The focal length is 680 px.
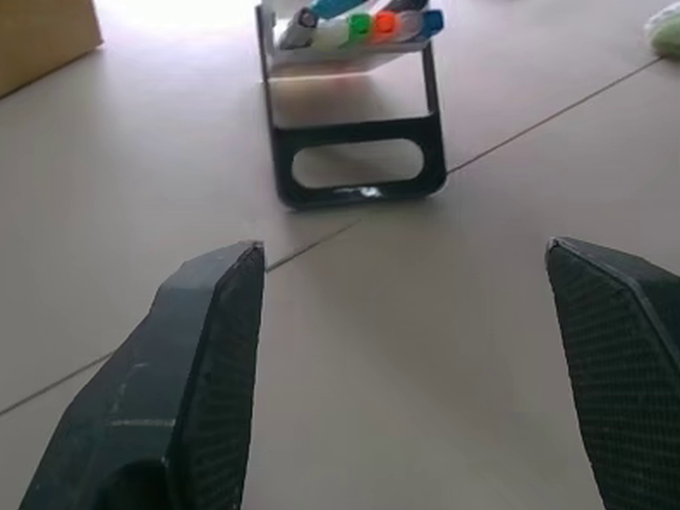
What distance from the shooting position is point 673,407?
2.61 inches

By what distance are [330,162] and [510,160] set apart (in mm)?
89

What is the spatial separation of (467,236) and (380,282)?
0.157 feet

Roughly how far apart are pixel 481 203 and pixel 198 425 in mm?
253

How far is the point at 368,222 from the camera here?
29.2cm

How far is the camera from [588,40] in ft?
1.480

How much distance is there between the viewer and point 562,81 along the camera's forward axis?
0.401 metres

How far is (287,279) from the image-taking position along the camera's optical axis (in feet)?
0.866

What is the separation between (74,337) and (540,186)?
20.9 cm

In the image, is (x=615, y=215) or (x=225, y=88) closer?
(x=615, y=215)

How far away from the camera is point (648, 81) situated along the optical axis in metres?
0.404

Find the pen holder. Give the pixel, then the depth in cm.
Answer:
(354, 91), 38.5 cm

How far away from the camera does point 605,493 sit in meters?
0.083

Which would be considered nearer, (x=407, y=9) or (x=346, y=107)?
(x=407, y=9)

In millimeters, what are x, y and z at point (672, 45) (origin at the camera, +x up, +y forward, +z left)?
(133, 420, -211)

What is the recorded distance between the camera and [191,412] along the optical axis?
6.5cm

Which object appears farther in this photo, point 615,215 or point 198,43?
point 198,43

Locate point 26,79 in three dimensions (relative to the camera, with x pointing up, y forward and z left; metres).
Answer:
(0.102, 0.391, 0.182)
